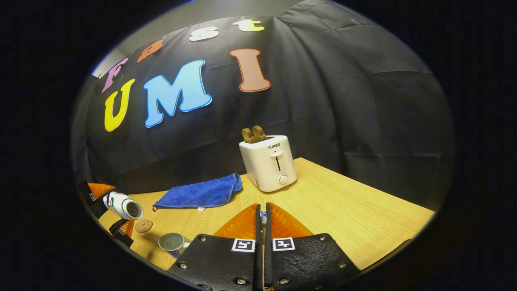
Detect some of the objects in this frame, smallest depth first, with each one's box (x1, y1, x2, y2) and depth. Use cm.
- white toaster: [239, 135, 297, 192]; 33.9 cm
- blue cloth: [152, 173, 242, 212]; 37.4 cm
- blue letter: [143, 60, 212, 128]; 47.1 cm

